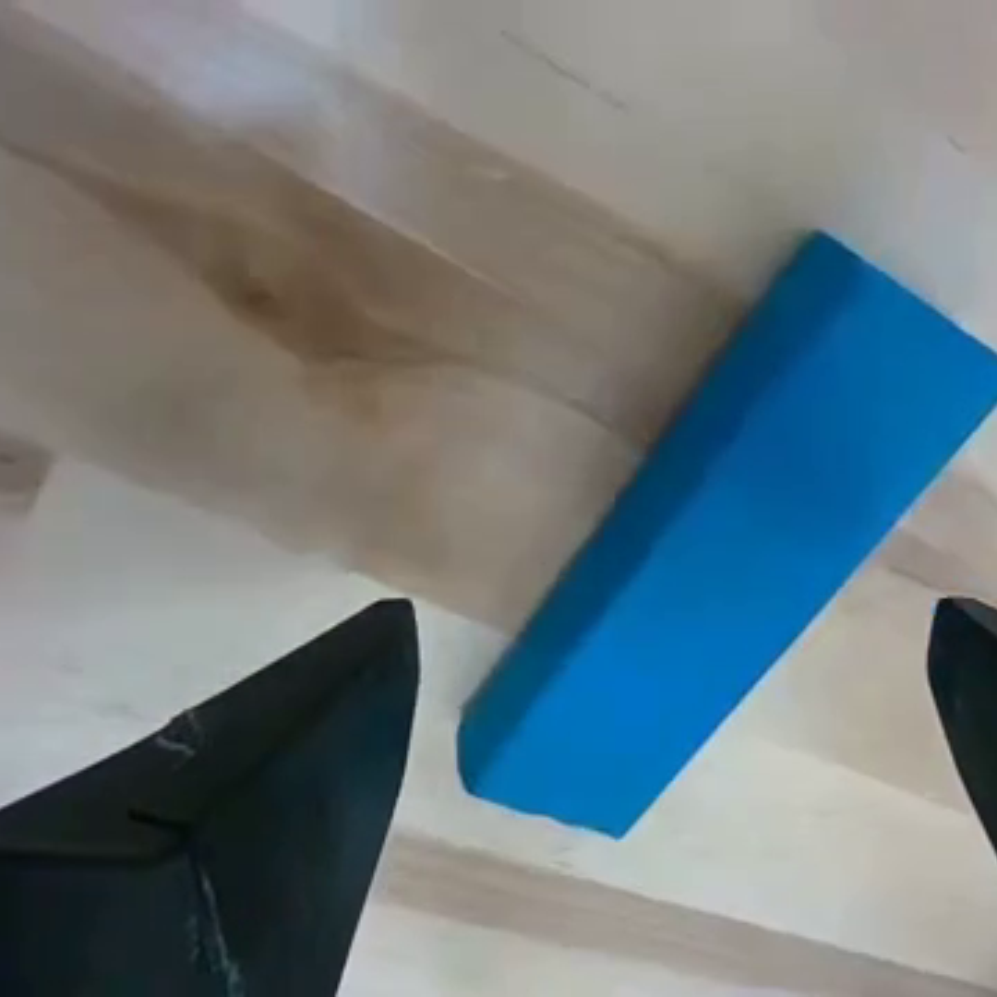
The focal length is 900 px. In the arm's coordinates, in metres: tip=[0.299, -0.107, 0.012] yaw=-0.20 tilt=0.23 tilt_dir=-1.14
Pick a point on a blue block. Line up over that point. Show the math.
Blue block: pixel (732, 533)
Going straight down, the gripper lands at: (678, 578)
Error right in the picture ≈ 0.007 m
Error up in the picture ≈ 0.006 m
Picture right, in the arm's axes = (cos(yaw), sin(yaw)) = (cos(-0.20), sin(-0.20)) = (0.980, -0.199)
Picture up, in the arm's axes = (-sin(yaw), cos(yaw)) = (0.199, 0.980)
Move = error right × picture right + error up × picture up = 0.007 × (0.980, -0.199) + 0.006 × (0.199, 0.980) = (0.008, 0.004) m
New position = tip + move = (0.299, -0.107) + (0.008, 0.004) = (0.307, -0.103) m
Distance to move = √(0.008² + 0.004²) = 0.009 m
Lined up already (within 0.02 m)? 0.009 < 0.02, so yes
